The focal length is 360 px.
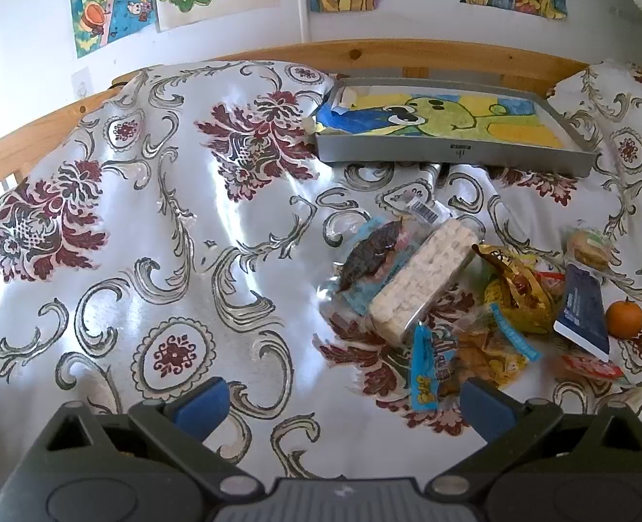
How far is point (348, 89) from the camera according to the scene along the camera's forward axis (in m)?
0.575

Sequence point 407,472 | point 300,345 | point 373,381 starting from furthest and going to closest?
point 300,345
point 373,381
point 407,472

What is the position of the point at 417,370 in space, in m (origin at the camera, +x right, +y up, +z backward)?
(0.064, -0.072, -0.226)

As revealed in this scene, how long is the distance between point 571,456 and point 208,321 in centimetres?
26.9

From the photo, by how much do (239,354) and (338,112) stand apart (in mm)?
373

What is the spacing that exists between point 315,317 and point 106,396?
0.564 ft

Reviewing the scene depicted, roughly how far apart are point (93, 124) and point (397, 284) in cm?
43.3

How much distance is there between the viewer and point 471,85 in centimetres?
53.7

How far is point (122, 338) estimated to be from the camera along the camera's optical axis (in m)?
0.245

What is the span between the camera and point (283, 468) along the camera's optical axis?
16.4cm

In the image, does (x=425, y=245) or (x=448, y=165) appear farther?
(x=448, y=165)

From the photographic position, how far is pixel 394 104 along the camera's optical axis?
1.792 ft

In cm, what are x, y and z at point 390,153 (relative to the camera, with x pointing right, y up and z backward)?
(7.8, 12.6, -40.2)

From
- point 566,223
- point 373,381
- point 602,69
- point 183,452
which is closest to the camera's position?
point 183,452

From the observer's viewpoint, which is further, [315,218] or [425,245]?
[315,218]

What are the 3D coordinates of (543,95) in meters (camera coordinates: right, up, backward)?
(0.413, 0.329, -0.540)

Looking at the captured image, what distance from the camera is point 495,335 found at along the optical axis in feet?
0.760

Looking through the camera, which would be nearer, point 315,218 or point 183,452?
point 183,452

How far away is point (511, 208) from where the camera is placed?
346 millimetres

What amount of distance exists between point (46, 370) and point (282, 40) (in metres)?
0.666

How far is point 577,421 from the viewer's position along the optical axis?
6.9cm

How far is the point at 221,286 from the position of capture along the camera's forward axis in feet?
0.938

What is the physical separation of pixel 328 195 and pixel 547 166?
268 mm
